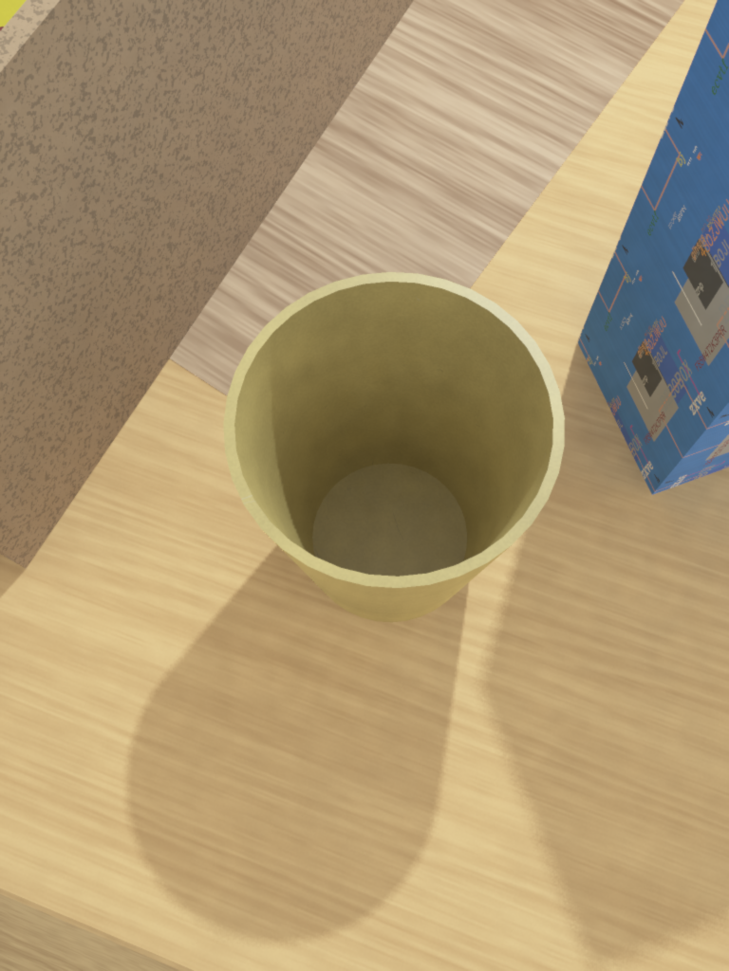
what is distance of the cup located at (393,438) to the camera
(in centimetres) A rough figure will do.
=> Approximately 36 cm
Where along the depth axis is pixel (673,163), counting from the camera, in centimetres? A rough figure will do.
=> Approximately 28 cm
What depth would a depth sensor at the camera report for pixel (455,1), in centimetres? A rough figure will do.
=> Approximately 45 cm
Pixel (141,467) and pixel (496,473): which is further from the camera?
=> Pixel (141,467)
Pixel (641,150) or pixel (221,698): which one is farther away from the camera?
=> Pixel (641,150)
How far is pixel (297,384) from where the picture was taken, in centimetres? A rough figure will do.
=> Approximately 30 cm
